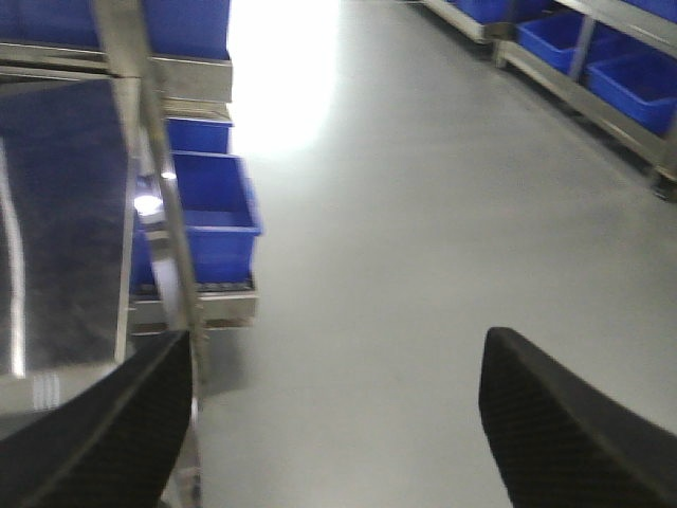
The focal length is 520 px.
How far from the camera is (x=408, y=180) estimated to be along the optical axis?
2110 mm

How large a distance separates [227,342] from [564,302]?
101.7 centimetres

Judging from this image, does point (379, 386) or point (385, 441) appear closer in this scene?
point (385, 441)

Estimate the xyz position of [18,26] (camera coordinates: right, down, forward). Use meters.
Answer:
(-0.487, -0.322, 0.806)

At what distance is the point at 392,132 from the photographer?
7.954 feet

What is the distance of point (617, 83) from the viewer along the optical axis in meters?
2.251

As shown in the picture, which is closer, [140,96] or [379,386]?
[140,96]

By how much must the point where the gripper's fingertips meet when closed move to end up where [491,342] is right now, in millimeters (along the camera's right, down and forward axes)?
(34, -7, -5)

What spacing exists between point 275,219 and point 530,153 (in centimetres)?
119.9

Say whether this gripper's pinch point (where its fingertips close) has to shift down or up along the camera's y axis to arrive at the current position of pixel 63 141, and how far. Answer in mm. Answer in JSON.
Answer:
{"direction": "up", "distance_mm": 150}

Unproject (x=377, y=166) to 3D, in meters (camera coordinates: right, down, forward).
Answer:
(0.165, -0.296, 2.188)

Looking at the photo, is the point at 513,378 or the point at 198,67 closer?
the point at 513,378

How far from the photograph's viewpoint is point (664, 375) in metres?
1.423

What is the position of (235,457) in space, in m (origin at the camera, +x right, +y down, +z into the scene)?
(-0.228, 0.492, 1.176)

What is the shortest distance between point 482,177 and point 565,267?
559 millimetres

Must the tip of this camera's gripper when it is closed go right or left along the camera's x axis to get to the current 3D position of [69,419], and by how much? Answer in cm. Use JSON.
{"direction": "left", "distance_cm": 4.1}

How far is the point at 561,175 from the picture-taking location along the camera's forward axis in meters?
2.185

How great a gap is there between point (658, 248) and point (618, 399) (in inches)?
29.34

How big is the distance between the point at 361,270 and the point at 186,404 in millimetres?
1567

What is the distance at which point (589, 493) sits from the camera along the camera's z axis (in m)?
0.076

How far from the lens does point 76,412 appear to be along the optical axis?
83mm

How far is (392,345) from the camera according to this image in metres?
1.446

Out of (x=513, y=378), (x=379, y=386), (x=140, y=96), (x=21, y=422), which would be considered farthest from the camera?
(x=379, y=386)

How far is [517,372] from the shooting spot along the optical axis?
100 millimetres

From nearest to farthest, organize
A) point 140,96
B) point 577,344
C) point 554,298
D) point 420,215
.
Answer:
point 140,96 < point 577,344 < point 554,298 < point 420,215

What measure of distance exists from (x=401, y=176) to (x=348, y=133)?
1.324 ft

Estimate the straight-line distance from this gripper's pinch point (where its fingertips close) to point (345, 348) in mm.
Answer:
1334
